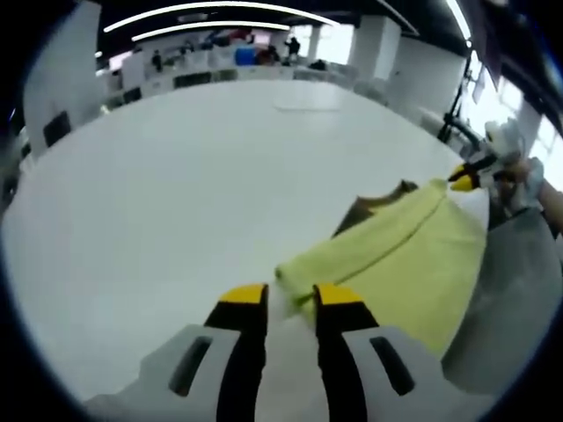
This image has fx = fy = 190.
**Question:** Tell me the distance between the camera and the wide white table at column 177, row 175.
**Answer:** 23.0 cm

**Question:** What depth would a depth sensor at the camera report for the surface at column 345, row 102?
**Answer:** 68.8 cm

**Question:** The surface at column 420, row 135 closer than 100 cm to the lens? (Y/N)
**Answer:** Y

